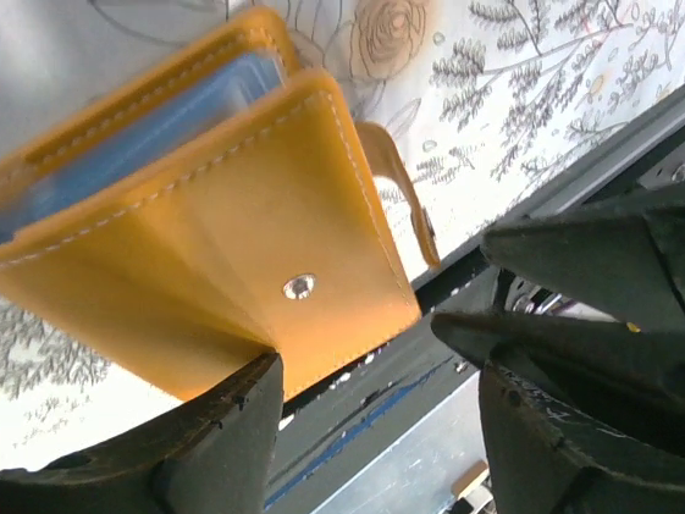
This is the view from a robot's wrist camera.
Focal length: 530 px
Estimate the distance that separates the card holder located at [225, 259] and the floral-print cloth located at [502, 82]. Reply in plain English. Taking depth into account, the card holder located at [225, 259] and the floral-print cloth located at [502, 82] are 128 mm apart.
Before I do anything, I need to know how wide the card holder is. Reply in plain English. To grasp the card holder, the gripper must open about 90 mm.
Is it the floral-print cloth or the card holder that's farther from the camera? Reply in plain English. For the floral-print cloth versus the card holder, the deeper object is the floral-print cloth.
